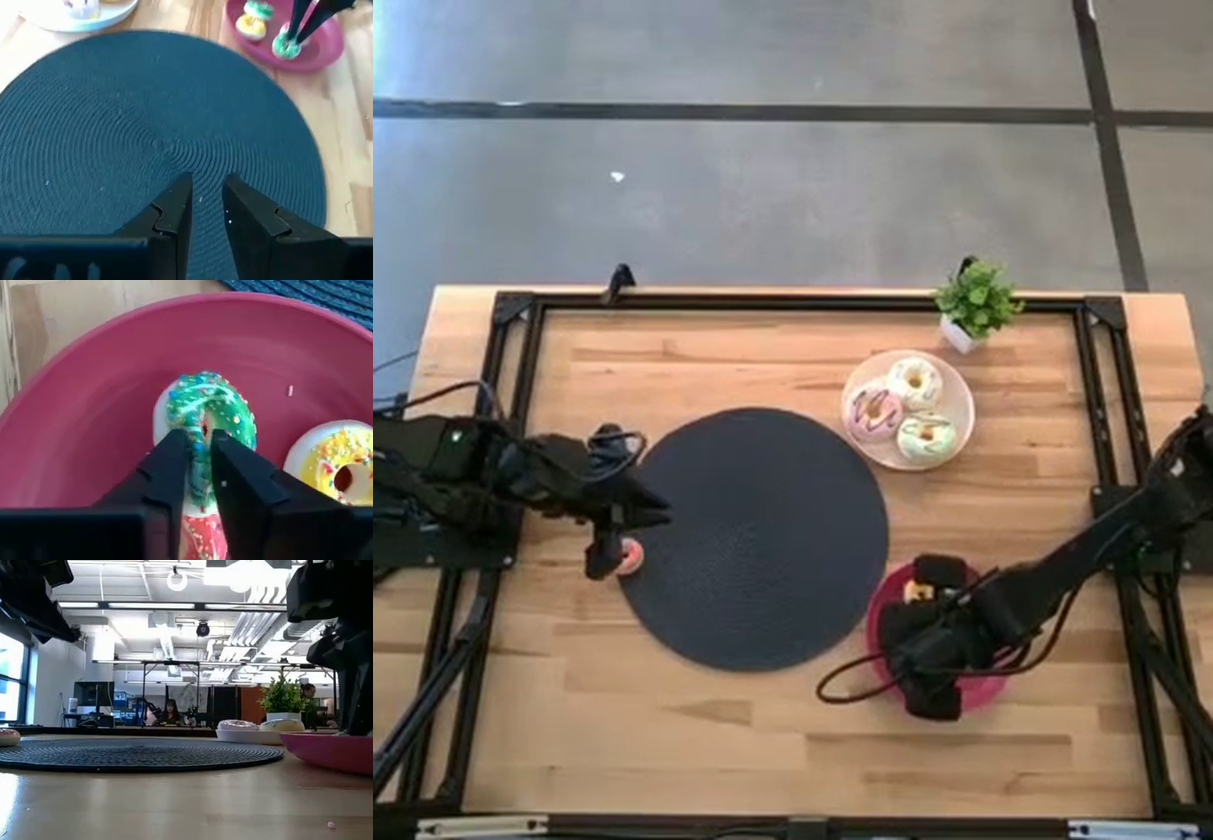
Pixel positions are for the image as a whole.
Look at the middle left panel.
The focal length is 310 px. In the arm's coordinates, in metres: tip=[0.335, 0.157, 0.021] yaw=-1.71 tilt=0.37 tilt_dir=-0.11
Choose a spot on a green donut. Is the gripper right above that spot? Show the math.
Green donut: at (203, 415)
Where the gripper would land: (193, 433)
Gap right in the image ≈ 0.002 m
Gap up in the image ≈ 0.009 m
Image right, in the arm's axes = (cos(yaw), sin(yaw)) = (cos(-1.71), sin(-1.71)) = (-0.139, -0.990)
Image up, in the arm's axes = (-sin(yaw), cos(yaw)) = (0.990, -0.139)
Move = gap right × image right + gap up × image up = 0.002 × (-0.139, -0.990) + 0.009 × (0.990, -0.139) = (0.009, -0.003) m
Target = tip + move = (0.335, 0.157) + (0.009, -0.003) = (0.344, 0.154) m
Length of the move = √(0.009² + (-0.003)²) = 0.009 m
Lined up (within 0.02 m)? 0.009 < 0.02, so yes
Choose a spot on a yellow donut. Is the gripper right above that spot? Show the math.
Yellow donut: at (347, 465)
Where the gripper would land: (193, 433)
Gap right in the image ≈ 0.057 m
Gap up in the image ≈ -0.010 m
Image right, in the arm's axes = (cos(yaw), sin(yaw)) = (cos(-1.71), sin(-1.71)) = (-0.139, -0.990)
Image up, in the arm's axes = (-sin(yaw), cos(yaw)) = (0.990, -0.139)
Move = gap right × image right + gap up × image up = 0.057 × (-0.139, -0.990) + (-0.010) × (0.990, -0.139) = (-0.018, -0.055) m
Target = tip + move = (0.335, 0.157) + (-0.018, -0.055) = (0.317, 0.102) m
Length of the move = √((-0.018)² + (-0.055)²) = 0.058 m
Lined up (within 0.02 m)? 0.058 ≥ 0.02, so no
